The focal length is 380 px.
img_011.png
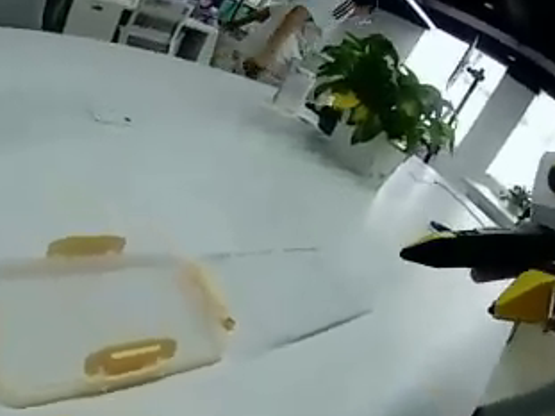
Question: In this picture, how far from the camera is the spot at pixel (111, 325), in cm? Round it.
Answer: 23 centimeters

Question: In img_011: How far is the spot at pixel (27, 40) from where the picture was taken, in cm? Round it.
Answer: 68 centimeters

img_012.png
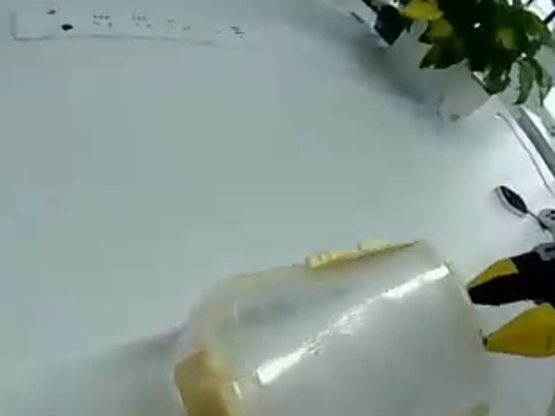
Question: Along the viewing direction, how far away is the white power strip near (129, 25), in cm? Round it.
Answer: 33 centimeters

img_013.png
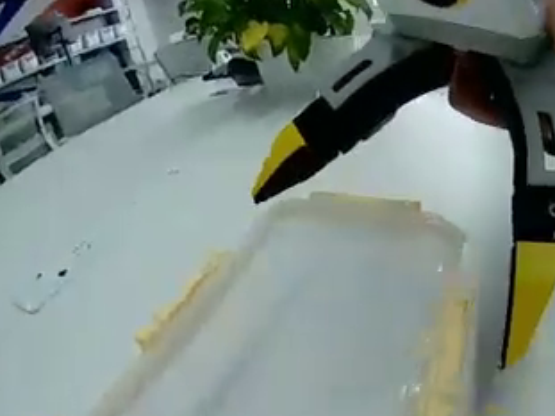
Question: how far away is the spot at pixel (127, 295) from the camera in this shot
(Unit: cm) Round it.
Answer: 28 centimeters

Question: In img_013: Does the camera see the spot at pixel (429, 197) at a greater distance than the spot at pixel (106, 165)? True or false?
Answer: false

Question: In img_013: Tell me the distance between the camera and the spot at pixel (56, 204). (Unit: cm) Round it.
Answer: 50 centimeters

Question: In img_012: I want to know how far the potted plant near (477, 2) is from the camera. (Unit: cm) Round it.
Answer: 48 centimeters

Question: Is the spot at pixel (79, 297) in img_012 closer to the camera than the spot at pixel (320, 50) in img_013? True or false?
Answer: true

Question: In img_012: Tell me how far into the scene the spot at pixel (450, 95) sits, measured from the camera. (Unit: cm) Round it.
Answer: 59 centimeters

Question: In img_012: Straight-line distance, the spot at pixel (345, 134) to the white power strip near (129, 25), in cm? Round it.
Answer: 25 centimeters

